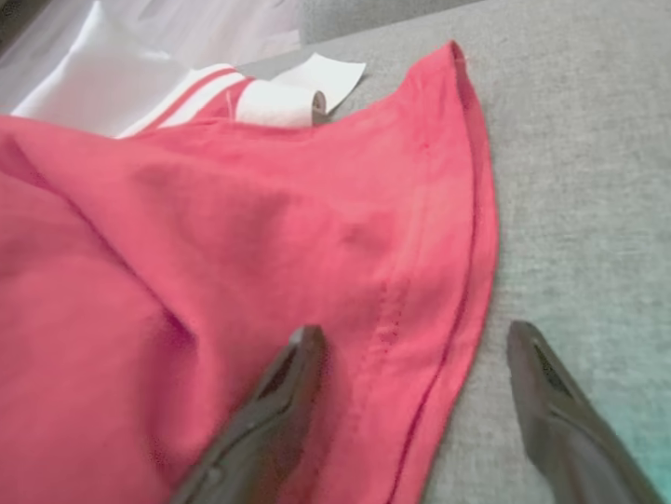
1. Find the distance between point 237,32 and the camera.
119.1 centimetres
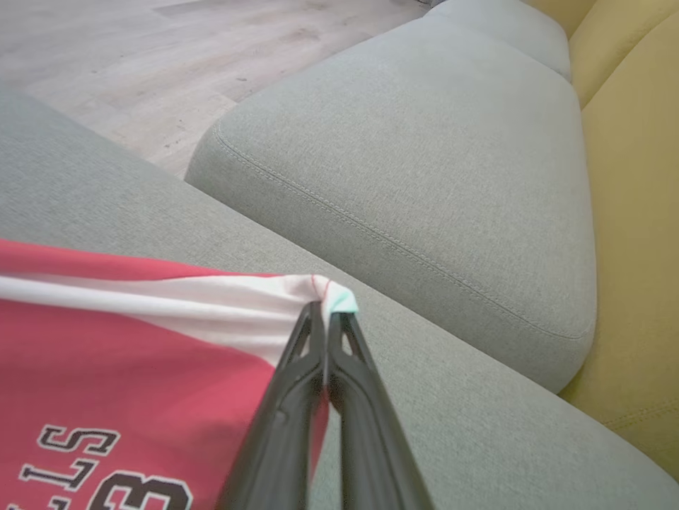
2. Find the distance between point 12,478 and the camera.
11.0 centimetres
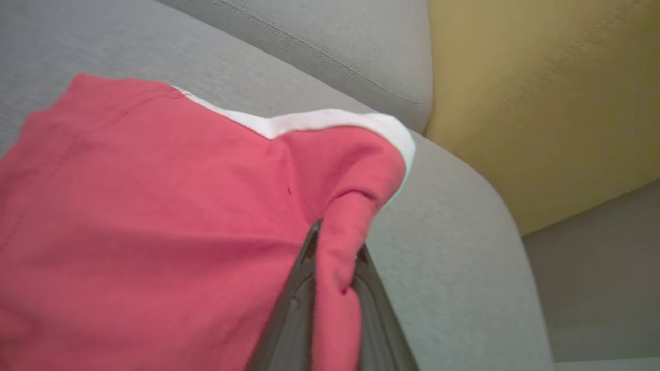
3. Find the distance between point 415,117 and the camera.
44.3 centimetres
